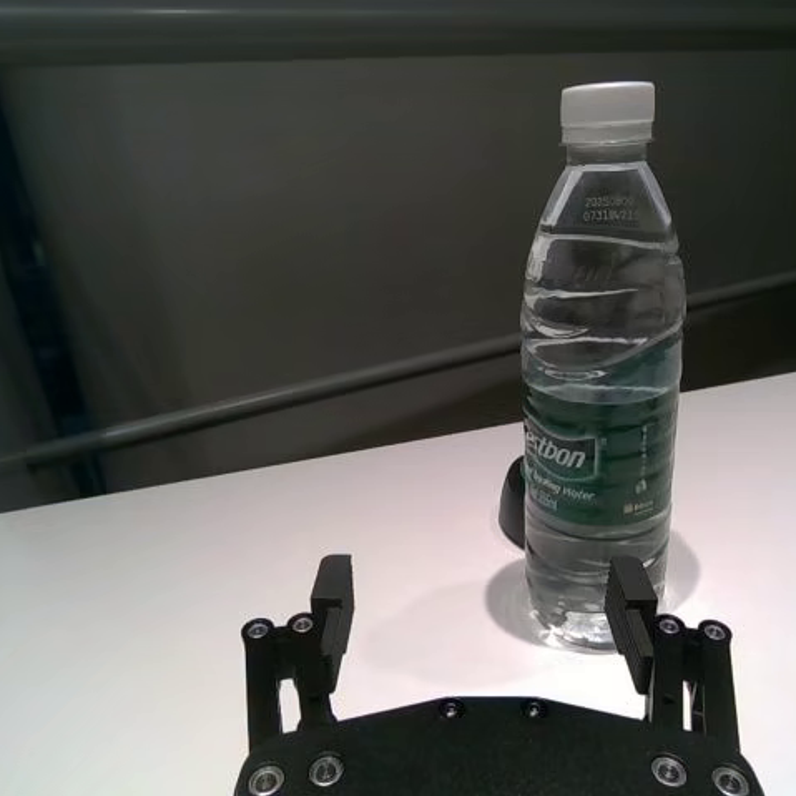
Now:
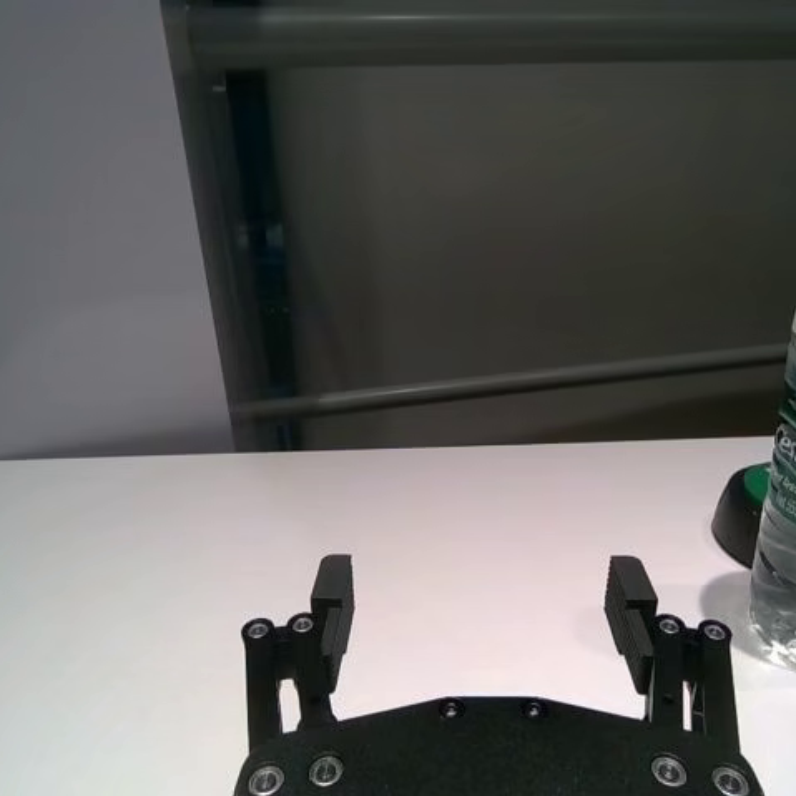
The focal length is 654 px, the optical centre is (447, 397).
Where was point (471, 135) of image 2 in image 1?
[246, 136]
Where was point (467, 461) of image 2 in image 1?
[258, 484]
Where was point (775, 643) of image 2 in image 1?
[551, 626]
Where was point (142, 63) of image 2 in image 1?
out of view
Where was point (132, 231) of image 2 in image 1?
out of view
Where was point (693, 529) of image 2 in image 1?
[481, 522]
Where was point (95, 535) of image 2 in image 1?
out of view
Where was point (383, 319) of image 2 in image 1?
[175, 337]
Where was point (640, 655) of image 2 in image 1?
on the gripper
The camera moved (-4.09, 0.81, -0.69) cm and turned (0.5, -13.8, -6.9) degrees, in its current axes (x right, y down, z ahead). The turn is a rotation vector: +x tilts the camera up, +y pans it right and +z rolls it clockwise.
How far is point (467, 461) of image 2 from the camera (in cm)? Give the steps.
Match in image 1: (258, 484)
Lens distortion: small
Without the rotation = (258, 484) rotated by (-0.5, 13.8, 6.9) degrees = (411, 473)
Shift in x = 411 − 467 = -56 px
Pixels from centre = 411 − 447 = -36 px
Depth = (focal length × move right − pixels from centre × move ahead) / shift = (654 × (-4.09) − (-36) × (-0.69)) / (-56) = (-2674.86 − 24.84) / (-56) = -2699.7 / (-56) = 48.2 cm
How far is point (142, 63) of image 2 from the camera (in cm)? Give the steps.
Match in image 1: out of view, so can't triangulate
Estimated depth ≈ 41.9 cm
